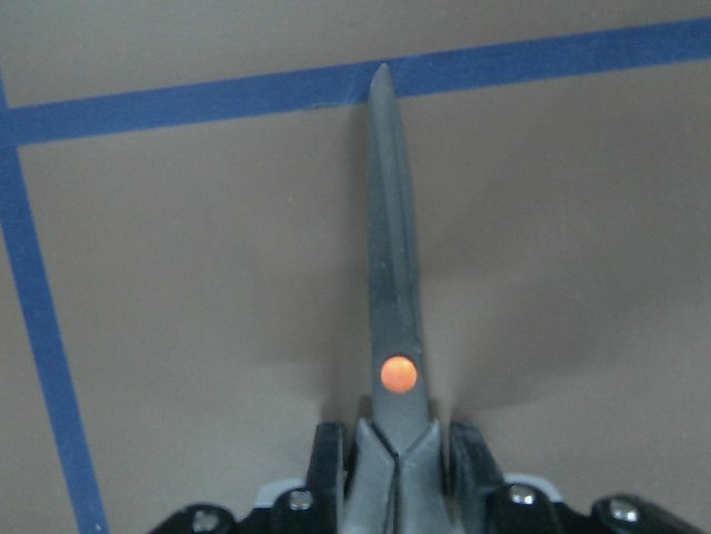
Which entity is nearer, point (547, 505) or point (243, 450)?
point (547, 505)

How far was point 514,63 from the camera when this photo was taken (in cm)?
13.2

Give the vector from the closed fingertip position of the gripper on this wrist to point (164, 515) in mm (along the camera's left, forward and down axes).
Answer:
(73, 1, 20)

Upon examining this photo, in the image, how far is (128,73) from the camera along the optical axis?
0.14 m

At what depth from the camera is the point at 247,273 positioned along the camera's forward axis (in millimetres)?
146

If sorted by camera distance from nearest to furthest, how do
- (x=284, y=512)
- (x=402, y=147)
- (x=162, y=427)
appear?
(x=284, y=512) → (x=402, y=147) → (x=162, y=427)

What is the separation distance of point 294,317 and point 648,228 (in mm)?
100

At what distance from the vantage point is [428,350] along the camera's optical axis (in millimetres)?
148

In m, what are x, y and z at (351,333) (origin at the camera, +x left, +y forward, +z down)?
(0.001, 0.148, 0.018)

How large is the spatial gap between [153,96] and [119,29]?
0.061ft

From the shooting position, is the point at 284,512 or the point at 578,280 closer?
the point at 284,512

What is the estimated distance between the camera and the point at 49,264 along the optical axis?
0.15m

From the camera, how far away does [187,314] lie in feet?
0.49

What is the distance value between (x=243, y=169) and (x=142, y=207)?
3.1 centimetres

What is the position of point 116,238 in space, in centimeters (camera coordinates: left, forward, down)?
(6.8, 14.5, -0.9)

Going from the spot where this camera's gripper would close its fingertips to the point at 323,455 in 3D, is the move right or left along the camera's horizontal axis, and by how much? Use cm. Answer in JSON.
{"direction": "left", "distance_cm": 2.1}

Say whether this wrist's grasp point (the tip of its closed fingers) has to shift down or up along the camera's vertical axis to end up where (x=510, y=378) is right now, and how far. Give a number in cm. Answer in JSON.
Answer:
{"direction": "up", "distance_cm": 2.6}

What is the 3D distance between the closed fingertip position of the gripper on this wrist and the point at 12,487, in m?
0.12

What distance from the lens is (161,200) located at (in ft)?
0.47

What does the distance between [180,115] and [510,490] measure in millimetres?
124

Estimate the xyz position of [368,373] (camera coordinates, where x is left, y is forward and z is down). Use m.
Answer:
(-0.003, 0.150, 0.030)

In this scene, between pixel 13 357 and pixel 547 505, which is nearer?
pixel 547 505

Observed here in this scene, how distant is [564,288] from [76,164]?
0.457ft

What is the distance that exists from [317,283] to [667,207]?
0.10 m

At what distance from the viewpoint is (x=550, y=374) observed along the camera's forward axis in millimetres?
147

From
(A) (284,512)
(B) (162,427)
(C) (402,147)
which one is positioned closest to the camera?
(A) (284,512)

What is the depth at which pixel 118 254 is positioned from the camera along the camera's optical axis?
146 mm
